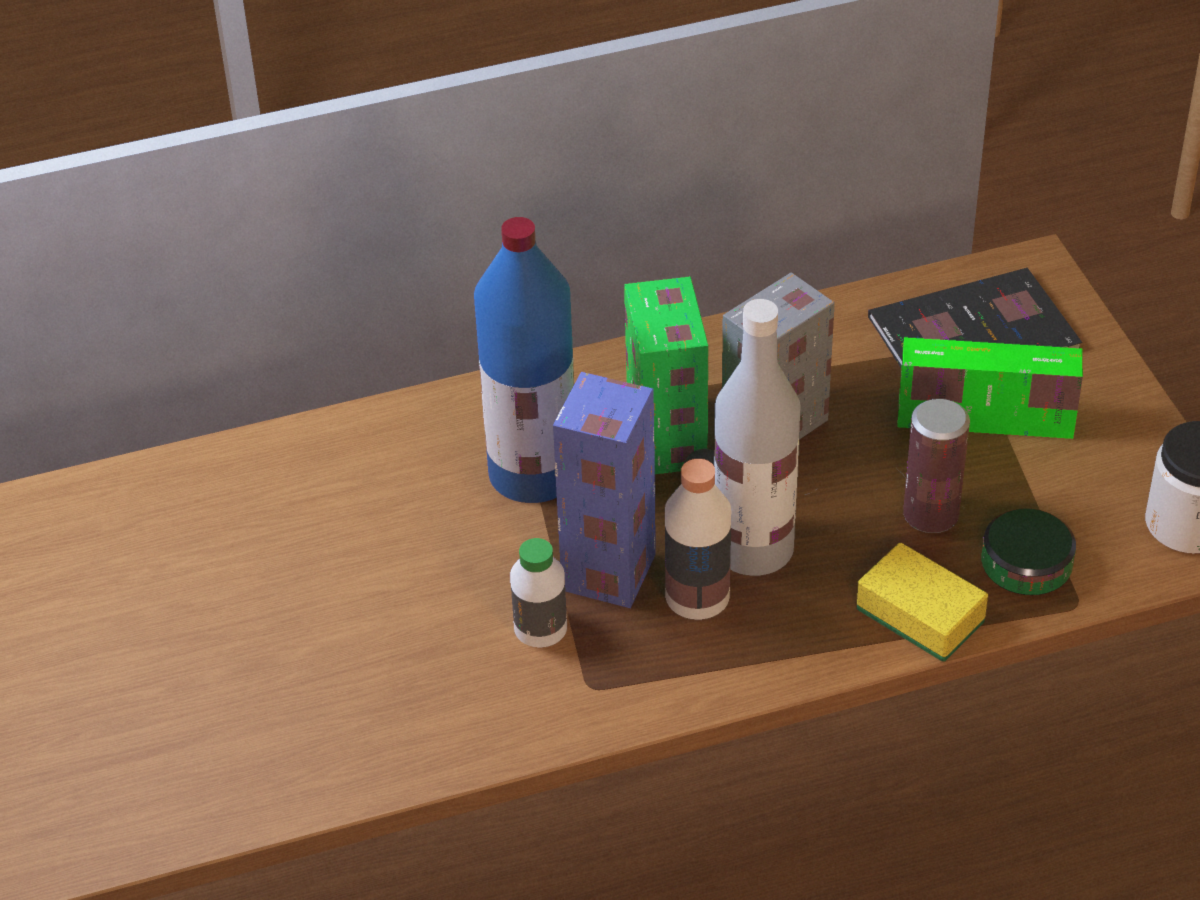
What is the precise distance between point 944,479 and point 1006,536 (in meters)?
0.08

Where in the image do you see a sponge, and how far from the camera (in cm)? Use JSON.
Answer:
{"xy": [921, 601], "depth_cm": 225.9}

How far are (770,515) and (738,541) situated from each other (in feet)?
0.15

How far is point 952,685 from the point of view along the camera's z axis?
127.53 inches

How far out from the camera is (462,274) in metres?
2.73

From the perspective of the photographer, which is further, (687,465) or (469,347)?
(469,347)

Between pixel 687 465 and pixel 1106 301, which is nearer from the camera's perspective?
pixel 687 465

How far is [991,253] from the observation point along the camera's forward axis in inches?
104.39

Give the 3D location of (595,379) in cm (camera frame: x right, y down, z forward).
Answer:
(-0.4, -6.3, 221.3)

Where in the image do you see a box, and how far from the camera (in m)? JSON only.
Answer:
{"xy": [605, 488], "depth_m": 2.208}

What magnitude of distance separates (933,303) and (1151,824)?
85.8 cm

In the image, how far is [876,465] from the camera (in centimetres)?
243.5

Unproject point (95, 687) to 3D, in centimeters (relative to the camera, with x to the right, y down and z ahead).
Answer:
(-45.8, 21.6, 226.4)

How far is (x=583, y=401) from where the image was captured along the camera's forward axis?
7.197ft

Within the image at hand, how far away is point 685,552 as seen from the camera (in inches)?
88.20

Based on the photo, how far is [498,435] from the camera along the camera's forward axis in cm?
236.0

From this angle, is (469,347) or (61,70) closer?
(469,347)

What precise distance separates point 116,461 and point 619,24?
2.02 metres

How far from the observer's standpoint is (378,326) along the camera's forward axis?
274.6 cm
